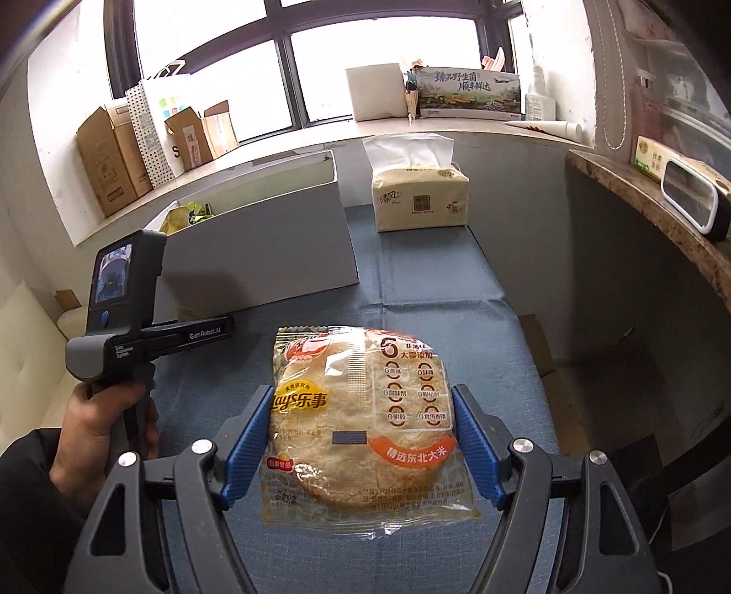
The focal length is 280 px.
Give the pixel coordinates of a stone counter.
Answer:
(639, 192)

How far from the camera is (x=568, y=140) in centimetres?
38.5

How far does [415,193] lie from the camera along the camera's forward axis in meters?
0.350

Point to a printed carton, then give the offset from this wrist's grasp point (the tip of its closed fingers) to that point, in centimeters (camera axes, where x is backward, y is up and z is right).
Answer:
(470, 93), offset (-40.6, 63.4, 29.6)

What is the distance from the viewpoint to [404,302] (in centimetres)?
28.2

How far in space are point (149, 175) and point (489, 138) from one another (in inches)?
38.82

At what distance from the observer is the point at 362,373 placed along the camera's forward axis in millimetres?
109

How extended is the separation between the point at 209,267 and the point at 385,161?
279 millimetres

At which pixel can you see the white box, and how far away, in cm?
(274, 237), 26.4 cm

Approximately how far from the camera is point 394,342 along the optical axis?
11.8 cm

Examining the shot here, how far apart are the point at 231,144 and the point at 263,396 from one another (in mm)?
1048

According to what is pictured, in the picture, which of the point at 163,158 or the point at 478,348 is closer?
the point at 478,348

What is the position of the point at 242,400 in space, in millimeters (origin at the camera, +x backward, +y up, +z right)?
(-225, -74, -104)

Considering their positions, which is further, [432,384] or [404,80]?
[404,80]

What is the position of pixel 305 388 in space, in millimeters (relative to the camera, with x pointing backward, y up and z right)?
(-108, -29, -22)

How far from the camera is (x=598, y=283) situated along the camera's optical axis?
22.06 inches

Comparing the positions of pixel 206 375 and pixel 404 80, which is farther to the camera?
pixel 404 80

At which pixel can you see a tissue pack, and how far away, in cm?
[420,196], 35.3 cm

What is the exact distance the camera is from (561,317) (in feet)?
2.157

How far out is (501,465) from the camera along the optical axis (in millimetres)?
64

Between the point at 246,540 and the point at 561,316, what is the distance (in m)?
0.850
